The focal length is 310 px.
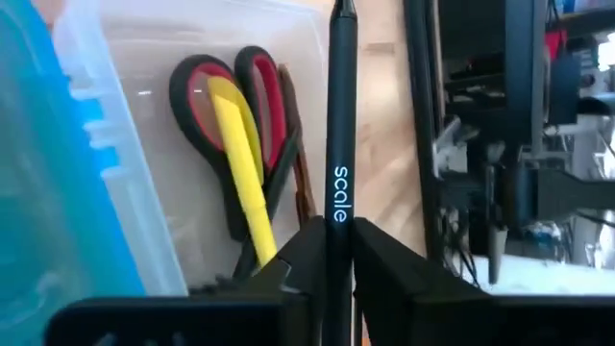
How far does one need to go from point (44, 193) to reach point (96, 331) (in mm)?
96

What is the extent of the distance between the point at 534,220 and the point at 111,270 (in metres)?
0.451

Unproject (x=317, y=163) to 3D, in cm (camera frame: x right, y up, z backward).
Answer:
(0.6, 1.0, -24.6)

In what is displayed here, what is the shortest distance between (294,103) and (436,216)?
14.66 inches

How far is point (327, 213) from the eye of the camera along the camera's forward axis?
0.324 feet

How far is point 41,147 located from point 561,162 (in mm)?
488

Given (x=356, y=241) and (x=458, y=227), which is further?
(x=458, y=227)

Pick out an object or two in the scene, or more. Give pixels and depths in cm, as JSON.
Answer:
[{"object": "black pen", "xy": [338, 153], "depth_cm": 10.0}, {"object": "yellow pencil", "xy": [240, 164], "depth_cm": 14.9}]

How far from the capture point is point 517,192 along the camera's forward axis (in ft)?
1.281

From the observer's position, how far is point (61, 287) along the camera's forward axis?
0.360ft

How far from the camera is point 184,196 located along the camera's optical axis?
15.3 centimetres

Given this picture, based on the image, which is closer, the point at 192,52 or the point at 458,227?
the point at 192,52

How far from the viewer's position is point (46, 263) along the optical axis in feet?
0.349

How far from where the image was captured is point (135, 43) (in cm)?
13.2

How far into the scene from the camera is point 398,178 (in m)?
0.391

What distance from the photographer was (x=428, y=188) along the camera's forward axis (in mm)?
467

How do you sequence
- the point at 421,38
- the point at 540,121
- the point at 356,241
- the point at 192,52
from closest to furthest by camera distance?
the point at 356,241
the point at 192,52
the point at 421,38
the point at 540,121

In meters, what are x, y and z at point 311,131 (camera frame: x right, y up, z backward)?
(0.001, 0.035, -0.239)
